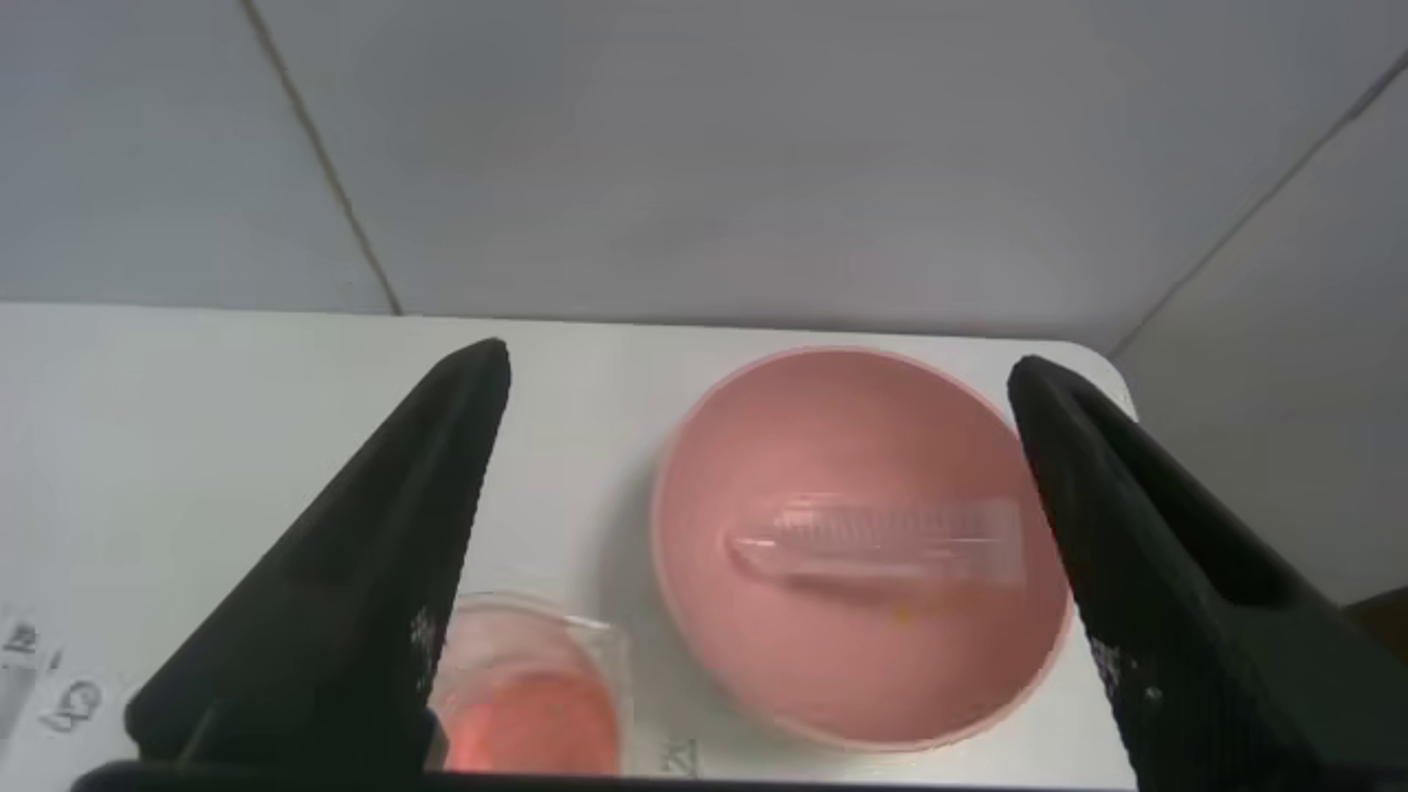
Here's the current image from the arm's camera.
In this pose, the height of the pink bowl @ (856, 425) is 68 mm.
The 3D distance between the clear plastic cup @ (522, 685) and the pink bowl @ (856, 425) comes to 172 mm.
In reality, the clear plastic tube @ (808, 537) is 33 mm wide.
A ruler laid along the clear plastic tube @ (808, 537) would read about 114 mm.
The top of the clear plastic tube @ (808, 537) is 51 mm above the table.
